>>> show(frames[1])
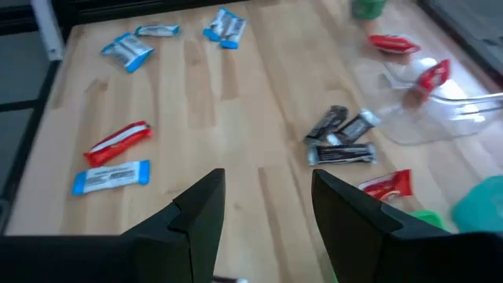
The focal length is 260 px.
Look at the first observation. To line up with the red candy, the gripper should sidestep left.
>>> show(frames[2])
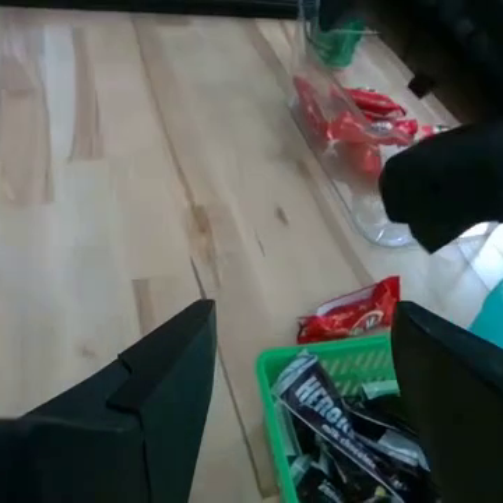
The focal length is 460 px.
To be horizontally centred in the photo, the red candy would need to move left.
